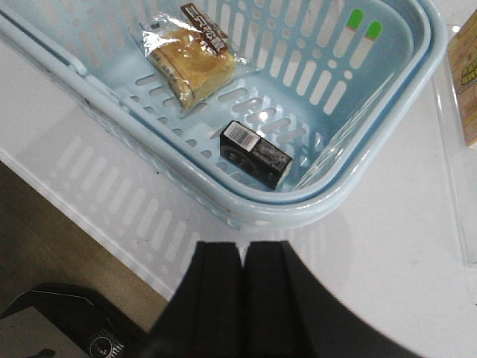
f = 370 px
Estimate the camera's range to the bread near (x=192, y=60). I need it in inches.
roughly 15.7 in

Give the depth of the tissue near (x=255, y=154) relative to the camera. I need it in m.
roughly 0.353 m

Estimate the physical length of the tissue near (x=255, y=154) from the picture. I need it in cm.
roughly 7.5 cm

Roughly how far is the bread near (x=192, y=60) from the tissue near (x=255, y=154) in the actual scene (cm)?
roughly 13.1 cm

